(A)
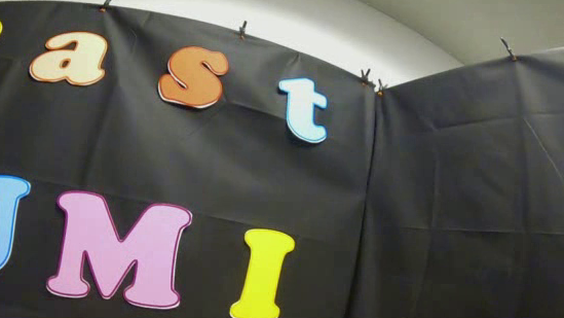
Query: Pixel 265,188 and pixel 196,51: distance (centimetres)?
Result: 61.1 cm or so.
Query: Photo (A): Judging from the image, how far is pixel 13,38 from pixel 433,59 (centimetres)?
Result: Around 260.2 cm.
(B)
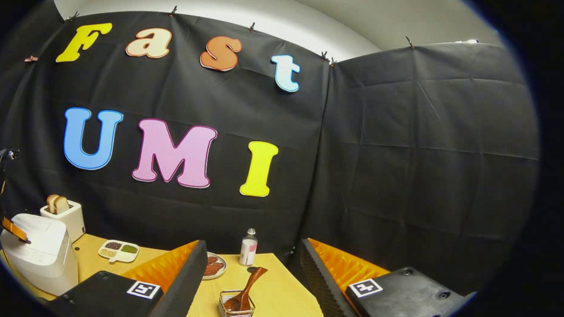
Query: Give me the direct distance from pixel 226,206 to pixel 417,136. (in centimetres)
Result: 100.4 cm or so.
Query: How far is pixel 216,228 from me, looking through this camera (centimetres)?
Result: It's about 82.4 cm away.
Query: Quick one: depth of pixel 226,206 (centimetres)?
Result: Depth: 85.3 cm.
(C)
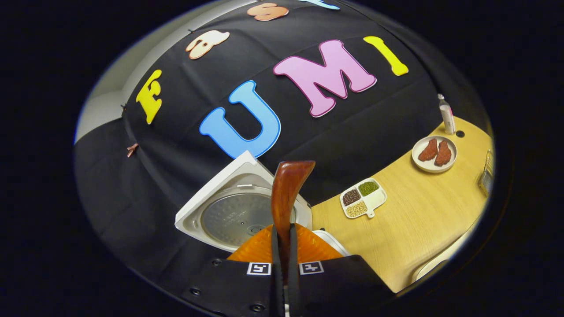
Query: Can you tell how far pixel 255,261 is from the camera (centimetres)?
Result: Depth: 7.1 cm.
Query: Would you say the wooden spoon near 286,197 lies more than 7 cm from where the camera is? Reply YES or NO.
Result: YES
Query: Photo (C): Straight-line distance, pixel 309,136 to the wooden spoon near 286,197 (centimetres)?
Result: Straight line: 47.9 cm.
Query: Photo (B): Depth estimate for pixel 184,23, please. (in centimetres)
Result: Depth: 74.0 cm.
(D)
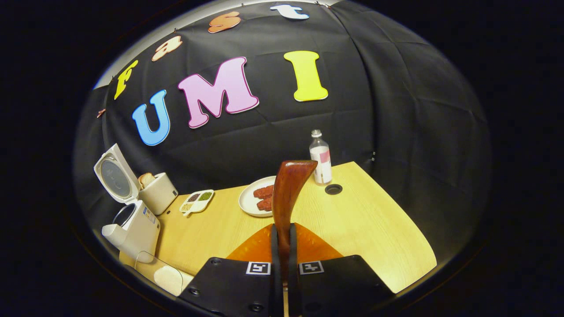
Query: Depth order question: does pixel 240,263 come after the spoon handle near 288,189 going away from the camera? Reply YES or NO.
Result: NO
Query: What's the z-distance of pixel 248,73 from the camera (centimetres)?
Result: About 48.5 cm from the camera.
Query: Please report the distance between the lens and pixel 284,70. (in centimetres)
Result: 49.0 cm.
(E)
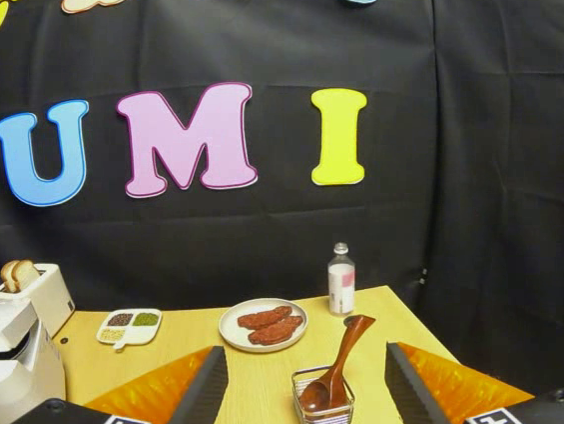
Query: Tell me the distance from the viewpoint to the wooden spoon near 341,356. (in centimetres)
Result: 40.1 cm from the camera.
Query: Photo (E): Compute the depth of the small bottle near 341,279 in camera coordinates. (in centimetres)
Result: Close to 65.9 cm.
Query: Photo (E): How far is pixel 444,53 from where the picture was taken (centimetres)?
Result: Somewhere near 85.9 cm.
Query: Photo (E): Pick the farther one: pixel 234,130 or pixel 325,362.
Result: Pixel 234,130 is further.
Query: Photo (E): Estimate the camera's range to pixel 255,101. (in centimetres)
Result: 80.1 cm or so.
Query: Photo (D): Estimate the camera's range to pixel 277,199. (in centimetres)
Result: Close to 10.8 cm.
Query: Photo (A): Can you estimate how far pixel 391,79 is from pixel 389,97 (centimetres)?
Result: Looks like 44.1 cm.
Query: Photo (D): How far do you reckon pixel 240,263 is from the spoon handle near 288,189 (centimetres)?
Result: Somewhere around 7.0 cm.
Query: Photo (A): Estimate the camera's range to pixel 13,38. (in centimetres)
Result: Somewhere near 74.8 cm.
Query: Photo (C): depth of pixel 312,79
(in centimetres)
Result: 44.8 cm.
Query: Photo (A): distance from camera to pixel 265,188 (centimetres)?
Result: Pixel 265,188 sits about 101.1 cm away.
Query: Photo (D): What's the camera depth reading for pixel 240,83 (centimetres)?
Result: Somewhere near 49.8 cm.
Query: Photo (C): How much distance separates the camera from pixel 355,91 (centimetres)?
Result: 44.5 cm.
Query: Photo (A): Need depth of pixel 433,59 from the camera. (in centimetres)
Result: 231.5 cm, roughly.
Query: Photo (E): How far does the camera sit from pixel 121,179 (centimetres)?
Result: Estimated at 78.4 cm.
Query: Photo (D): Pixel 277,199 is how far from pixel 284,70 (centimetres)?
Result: The distance is about 61.5 cm.
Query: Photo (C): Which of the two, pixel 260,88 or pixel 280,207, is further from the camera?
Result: Pixel 260,88, I'd say.
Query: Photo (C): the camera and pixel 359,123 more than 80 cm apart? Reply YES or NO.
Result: NO
